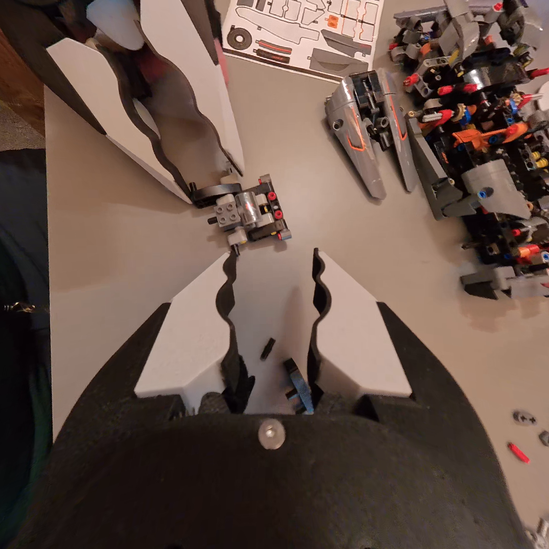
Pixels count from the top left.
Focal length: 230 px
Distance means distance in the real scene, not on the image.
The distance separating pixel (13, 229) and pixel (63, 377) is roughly 17.1 centimeters.
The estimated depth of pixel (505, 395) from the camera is 18.4 centimeters.
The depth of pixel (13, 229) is 22.6 centimeters.
